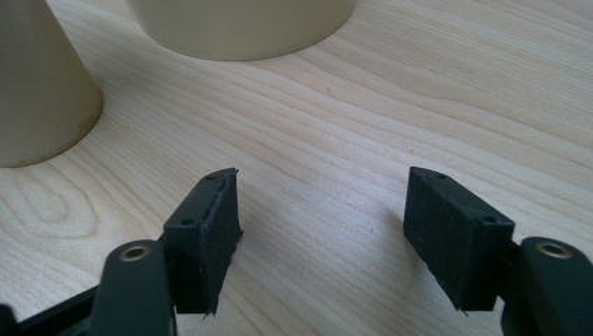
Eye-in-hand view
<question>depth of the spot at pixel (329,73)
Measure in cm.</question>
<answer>It's roughly 14.7 centimetres from the lens.</answer>
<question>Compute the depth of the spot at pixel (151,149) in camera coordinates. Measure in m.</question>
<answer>That's 0.125 metres.</answer>
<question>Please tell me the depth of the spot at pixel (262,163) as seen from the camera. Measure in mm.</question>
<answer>I'd estimate 121 millimetres.</answer>
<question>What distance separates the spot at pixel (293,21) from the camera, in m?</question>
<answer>Looks like 0.141 metres.</answer>
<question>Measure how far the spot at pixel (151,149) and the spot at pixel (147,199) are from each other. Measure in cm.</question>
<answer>The distance is about 2.3 centimetres.</answer>
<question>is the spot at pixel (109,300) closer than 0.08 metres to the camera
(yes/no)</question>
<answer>Yes.</answer>
